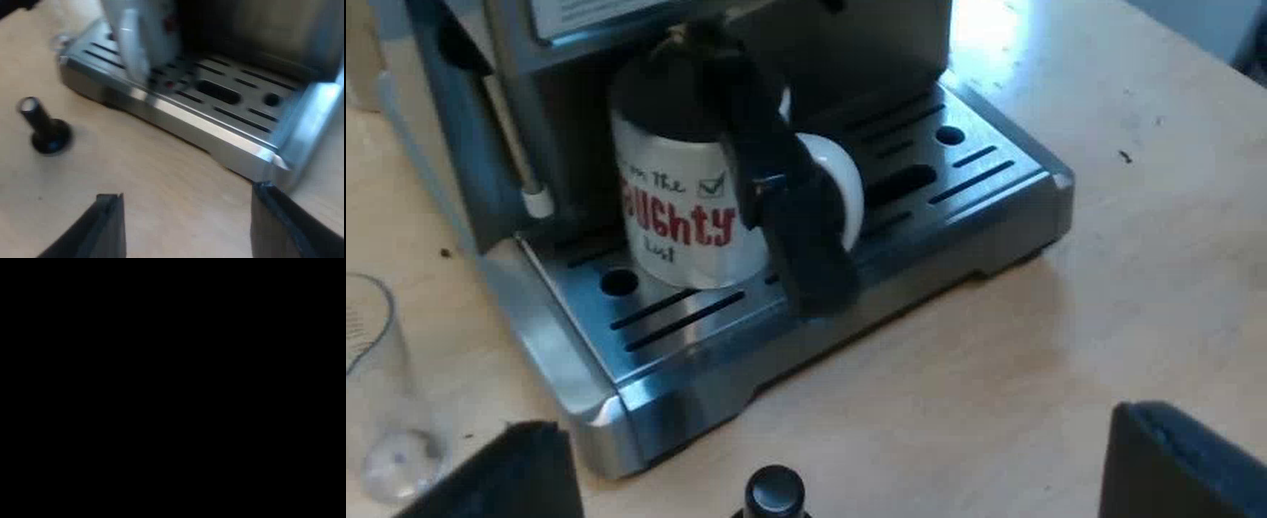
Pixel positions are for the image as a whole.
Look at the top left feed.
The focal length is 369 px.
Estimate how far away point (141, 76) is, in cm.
42.0
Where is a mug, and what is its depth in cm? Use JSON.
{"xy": [141, 29], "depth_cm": 39.7}
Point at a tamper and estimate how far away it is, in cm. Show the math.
Pixel: (43, 129)
Endpoints: (35, 98), (58, 152)
Apparent size = √((58 − 35)² + (152 − 98)²) = 59 px
Actual size ≈ 7.1 cm
Depth = focal length × actual size ÷ apparent size = 369 × 7.1 ÷ 59 = 44.4 cm
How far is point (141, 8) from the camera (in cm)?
37.8
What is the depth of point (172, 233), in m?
0.374
